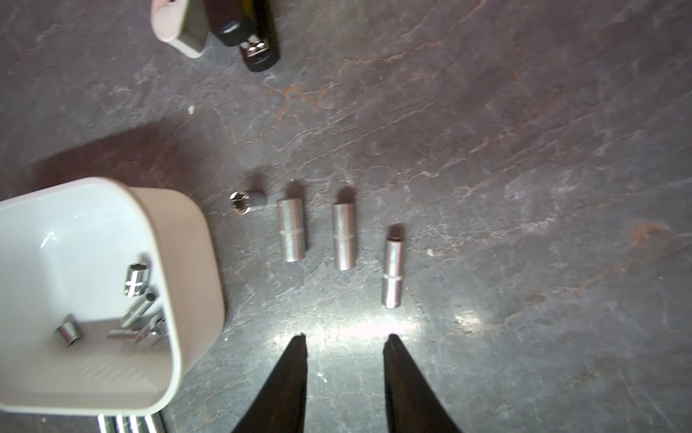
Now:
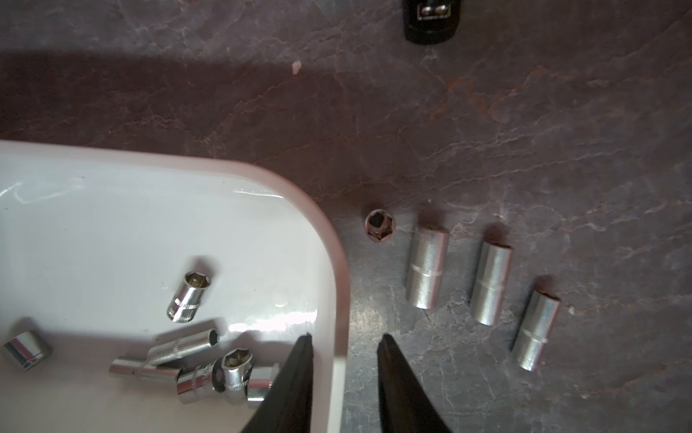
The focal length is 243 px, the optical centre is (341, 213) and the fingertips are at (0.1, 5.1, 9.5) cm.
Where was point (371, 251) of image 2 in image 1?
[260, 226]
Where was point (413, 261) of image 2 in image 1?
[280, 226]
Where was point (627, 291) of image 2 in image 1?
[477, 226]
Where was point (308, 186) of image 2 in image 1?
[212, 187]
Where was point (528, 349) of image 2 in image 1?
[388, 290]
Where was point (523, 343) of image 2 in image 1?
[386, 286]
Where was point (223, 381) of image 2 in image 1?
[161, 327]
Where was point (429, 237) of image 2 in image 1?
[282, 205]
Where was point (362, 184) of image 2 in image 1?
[245, 178]
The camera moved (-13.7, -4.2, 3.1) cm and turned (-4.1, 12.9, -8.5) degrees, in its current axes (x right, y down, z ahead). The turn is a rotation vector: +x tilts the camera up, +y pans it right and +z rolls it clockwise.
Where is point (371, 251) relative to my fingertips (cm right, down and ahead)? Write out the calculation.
Match in image 1: (260, 226)
Lens distortion: small
Without the rotation = (260, 226) rotated by (4.1, -12.9, 8.5) degrees = (193, 191)
Parallax in x = 193 - 371 = -178 px
Pixels from centre = 193 - 341 = -148 px
Depth = (focal length * move right - pixels from centre * move ahead) / parallax = (243 * (-13.7) - (-148) * 3.1) / (-178) = (-3329.1 - (-458.8)) / (-178) = -2870.3 / (-178) = 16.1 cm
Right of the camera = (x - centre x) * depth / focal length = (371 - 341) * 16.1 / 243 = 2.0 cm
Down from the camera = (y - centre y) * depth / focal length = (251 - 213) * 16.1 / 243 = 2.5 cm
Offset = (right, down, depth) - fingertips = (2.0, 2.5, 16.1) - (0.1, 5.1, 9.5) = (1.9, -2.6, 6.6) cm
Between the fingers? no
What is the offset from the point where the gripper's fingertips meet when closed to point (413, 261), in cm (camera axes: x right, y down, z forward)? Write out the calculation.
Match in image 1: (280, 226)
Lens distortion: small
Without the rotation = (280, 226) rotated by (4.1, -12.9, 8.5) degrees = (217, 195)
Parallax in x = 217 - 413 = -196 px
Pixels from centre = 217 - 341 = -124 px
Depth = (focal length * move right - pixels from centre * move ahead) / parallax = (243 * (-13.7) - (-124) * 3.1) / (-196) = (-3329.1 - (-384.4)) / (-196) = -2944.7 / (-196) = 15.0 cm
Right of the camera: about 4.5 cm
Down from the camera: about 2.8 cm
Offset = (right, down, depth) - fingertips = (4.5, 2.8, 15.0) - (0.1, 5.1, 9.5) = (4.4, -2.3, 5.5) cm
Between the fingers? no
